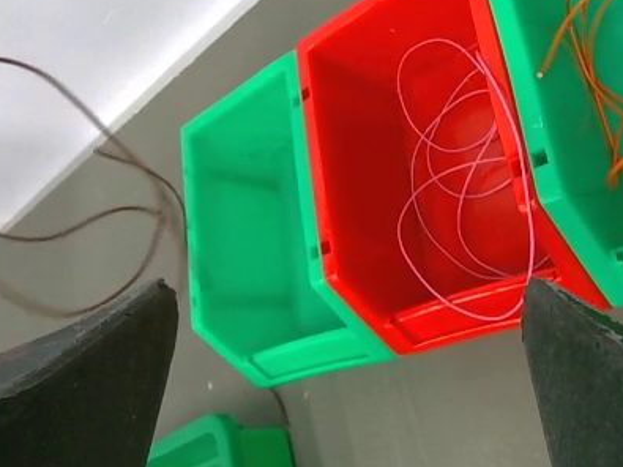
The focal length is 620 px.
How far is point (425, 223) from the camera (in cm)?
37.3
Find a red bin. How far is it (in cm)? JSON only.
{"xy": [352, 62], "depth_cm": 36.6}
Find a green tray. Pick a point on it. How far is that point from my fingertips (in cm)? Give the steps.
Where the fingertips would meet: pixel (348, 292), depth: about 14.9 cm
Green tray: pixel (267, 313), depth: about 42.3 cm
Ahead = object depth - fingertip depth = 42.3 - 14.9 = 27.4 cm
Right of the fingertips: about -6.3 cm
Down from the fingertips: about 5.1 cm
Straight-line distance = sqrt(ahead^2 + right^2 + down^2) = sqrt(27.4^2 + (-6.3)^2 + 5.1^2) = 28.6 cm
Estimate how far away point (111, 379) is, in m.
0.108
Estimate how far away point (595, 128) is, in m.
0.296
